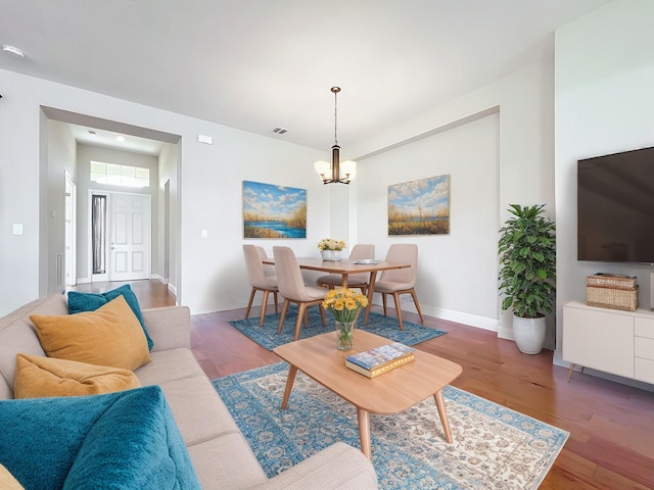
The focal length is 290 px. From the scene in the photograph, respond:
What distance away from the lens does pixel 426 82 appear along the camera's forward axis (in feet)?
10.1

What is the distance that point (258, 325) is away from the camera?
11.2ft

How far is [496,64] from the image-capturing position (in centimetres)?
280

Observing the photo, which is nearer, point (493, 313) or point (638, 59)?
point (638, 59)

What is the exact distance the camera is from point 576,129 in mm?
2301

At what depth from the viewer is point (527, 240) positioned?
250cm

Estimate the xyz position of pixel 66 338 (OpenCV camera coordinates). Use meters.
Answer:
(-0.97, 0.35, 1.08)

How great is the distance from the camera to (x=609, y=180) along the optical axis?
2100 millimetres

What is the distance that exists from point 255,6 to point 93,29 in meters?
1.38

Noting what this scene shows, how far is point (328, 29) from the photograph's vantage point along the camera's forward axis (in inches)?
90.7

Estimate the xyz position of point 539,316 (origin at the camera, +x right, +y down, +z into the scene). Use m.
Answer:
(1.89, 0.64, 2.59)

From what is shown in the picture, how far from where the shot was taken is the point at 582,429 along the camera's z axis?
5.17 feet

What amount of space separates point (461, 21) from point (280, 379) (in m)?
3.03

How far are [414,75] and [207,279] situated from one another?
143 inches

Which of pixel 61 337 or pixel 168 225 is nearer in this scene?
pixel 61 337

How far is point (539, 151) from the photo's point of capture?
9.11 ft

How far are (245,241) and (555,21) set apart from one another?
4.14 meters

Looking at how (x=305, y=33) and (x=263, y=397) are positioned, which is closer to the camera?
(x=263, y=397)

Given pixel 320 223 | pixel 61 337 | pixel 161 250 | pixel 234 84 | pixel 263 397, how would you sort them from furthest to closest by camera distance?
pixel 161 250 → pixel 320 223 → pixel 234 84 → pixel 263 397 → pixel 61 337

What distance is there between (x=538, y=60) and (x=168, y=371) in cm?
389

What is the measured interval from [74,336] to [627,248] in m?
3.21

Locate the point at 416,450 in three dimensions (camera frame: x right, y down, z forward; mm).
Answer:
(433, 996, 1406)

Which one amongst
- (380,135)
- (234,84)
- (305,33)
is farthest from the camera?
(380,135)
